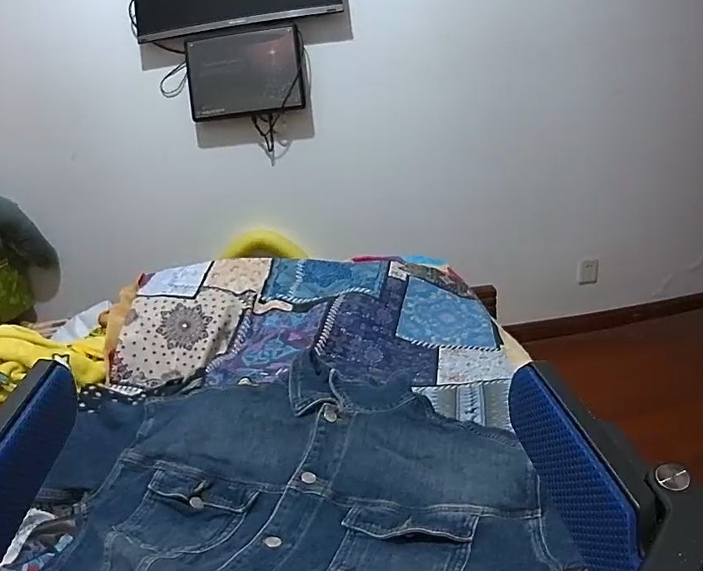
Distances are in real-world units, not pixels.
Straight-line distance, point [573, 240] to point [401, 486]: 161 centimetres.
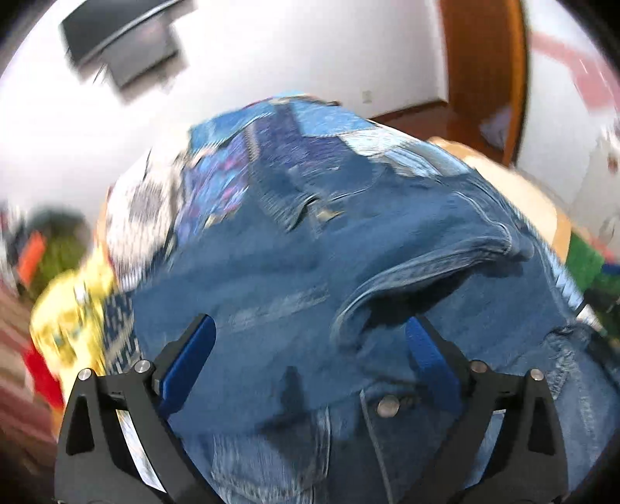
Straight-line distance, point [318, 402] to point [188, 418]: 14 centimetres.
